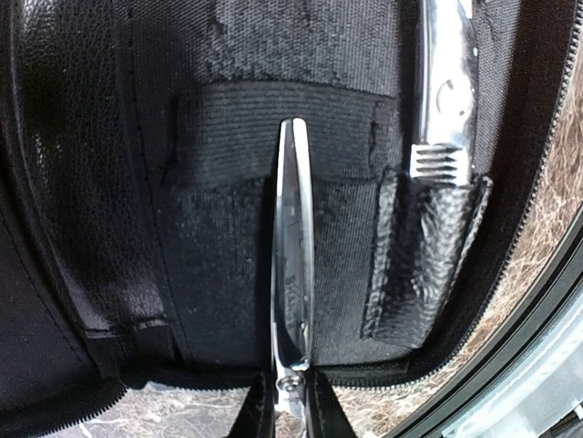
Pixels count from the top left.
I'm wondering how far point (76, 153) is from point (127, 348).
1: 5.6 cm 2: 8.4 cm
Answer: 1
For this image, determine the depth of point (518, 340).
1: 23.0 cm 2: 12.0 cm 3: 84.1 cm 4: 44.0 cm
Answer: 2
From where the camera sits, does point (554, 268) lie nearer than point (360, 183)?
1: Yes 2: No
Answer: 2
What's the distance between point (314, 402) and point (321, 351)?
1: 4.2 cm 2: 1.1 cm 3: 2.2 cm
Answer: 3
